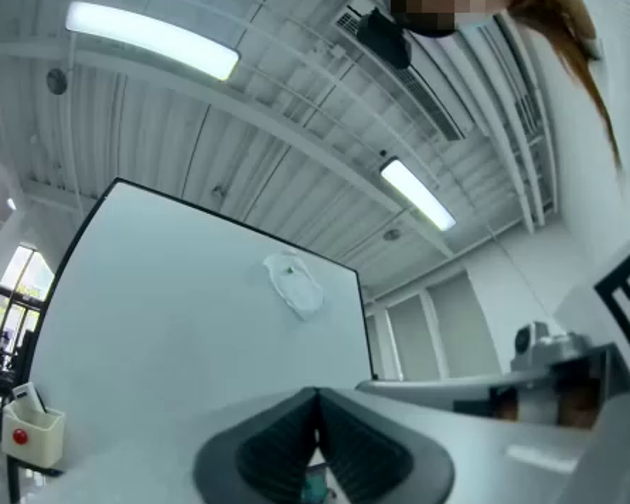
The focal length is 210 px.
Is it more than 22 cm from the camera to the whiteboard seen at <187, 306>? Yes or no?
Yes

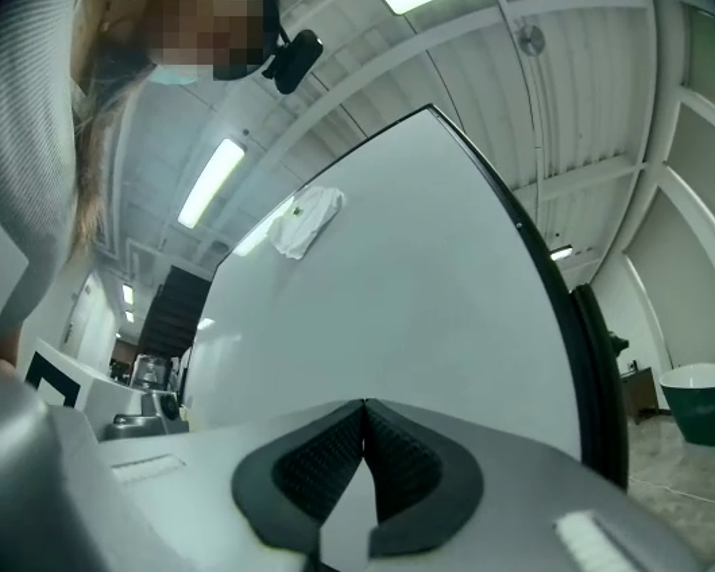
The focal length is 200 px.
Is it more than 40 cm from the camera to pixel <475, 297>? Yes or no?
No

